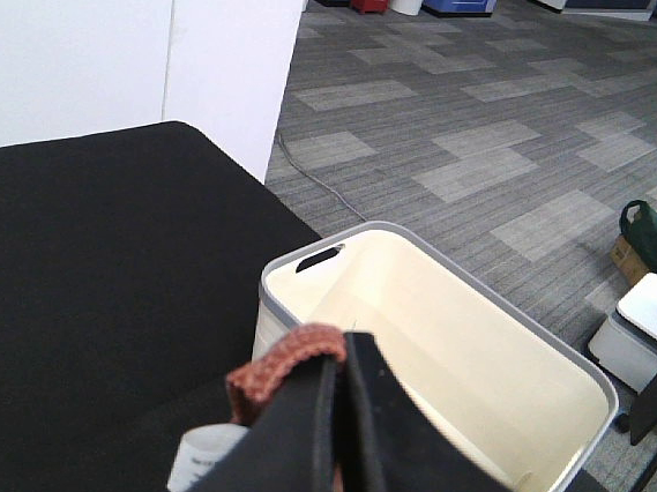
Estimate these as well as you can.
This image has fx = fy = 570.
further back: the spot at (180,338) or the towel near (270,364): The spot at (180,338)
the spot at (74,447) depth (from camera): 0.64m
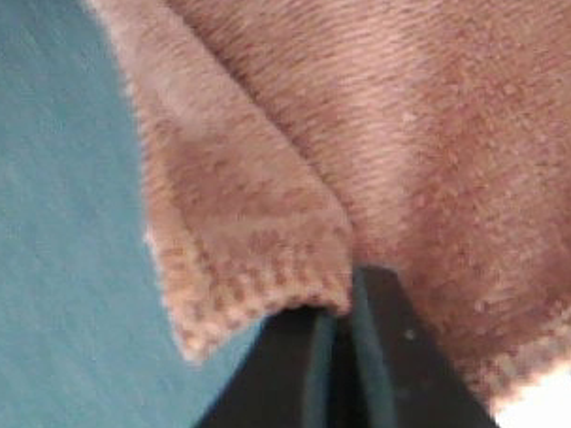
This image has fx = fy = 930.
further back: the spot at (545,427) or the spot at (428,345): The spot at (545,427)
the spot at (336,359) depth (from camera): 0.10m
